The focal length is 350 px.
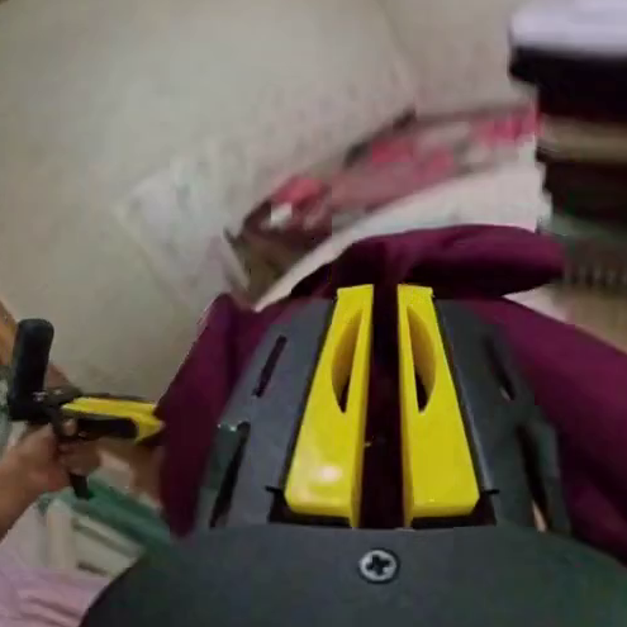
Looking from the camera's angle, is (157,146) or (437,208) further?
(157,146)

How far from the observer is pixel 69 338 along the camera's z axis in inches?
74.64

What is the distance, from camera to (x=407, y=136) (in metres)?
2.440

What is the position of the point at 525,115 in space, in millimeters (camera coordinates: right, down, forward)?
(1237, -1193, 1666)

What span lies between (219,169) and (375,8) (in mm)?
1948

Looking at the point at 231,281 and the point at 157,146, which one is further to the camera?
the point at 231,281

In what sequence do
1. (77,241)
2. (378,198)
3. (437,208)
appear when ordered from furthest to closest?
(77,241)
(378,198)
(437,208)

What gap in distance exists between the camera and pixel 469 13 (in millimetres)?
1800

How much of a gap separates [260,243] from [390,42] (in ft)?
6.831

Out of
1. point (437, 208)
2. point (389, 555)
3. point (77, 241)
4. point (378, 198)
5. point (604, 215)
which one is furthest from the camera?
point (77, 241)

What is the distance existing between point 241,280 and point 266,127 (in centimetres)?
103.6

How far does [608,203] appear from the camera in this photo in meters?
0.362

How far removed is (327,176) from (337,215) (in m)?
0.998

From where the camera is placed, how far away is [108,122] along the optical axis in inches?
68.25

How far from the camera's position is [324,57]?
223.3 centimetres

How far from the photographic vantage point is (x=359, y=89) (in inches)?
95.13

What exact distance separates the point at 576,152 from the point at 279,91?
7.579 feet

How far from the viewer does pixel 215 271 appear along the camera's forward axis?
2231 millimetres

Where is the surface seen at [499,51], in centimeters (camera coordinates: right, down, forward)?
(125.4, -186.7, 184.8)

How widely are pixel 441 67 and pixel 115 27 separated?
2.397 m

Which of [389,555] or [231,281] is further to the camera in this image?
[231,281]

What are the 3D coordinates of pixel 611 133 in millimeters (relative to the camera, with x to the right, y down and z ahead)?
(367, -227, 304)

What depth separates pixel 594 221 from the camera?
404mm
